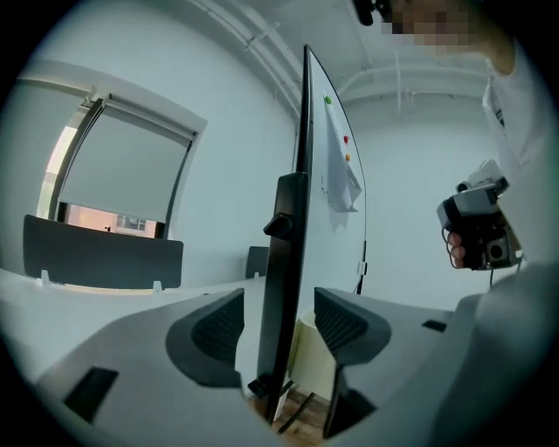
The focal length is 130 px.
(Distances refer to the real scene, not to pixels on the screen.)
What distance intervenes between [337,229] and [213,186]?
0.805 m

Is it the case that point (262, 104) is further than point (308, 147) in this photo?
Yes

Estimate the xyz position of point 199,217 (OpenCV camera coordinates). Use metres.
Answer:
(-0.483, -0.034, 0.719)

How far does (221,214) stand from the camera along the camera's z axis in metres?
0.836

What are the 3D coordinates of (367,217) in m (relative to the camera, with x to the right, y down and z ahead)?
(0.943, -0.061, 1.280)

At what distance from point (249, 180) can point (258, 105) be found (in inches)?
33.29

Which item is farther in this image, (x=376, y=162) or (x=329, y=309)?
(x=376, y=162)

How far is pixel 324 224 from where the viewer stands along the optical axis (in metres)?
0.204

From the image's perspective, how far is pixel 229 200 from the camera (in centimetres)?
88.6

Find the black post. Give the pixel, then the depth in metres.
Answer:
(284, 289), 0.120 metres

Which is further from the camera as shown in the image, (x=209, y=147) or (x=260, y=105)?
(x=260, y=105)

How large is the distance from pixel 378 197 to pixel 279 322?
1.612 meters

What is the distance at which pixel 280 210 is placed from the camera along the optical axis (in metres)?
0.123

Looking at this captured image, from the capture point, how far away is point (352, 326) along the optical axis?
0.059m

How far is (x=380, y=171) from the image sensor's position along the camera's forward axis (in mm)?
1259

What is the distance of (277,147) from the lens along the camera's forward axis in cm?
131.5

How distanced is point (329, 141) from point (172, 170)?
92.0 cm

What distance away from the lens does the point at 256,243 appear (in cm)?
106.3
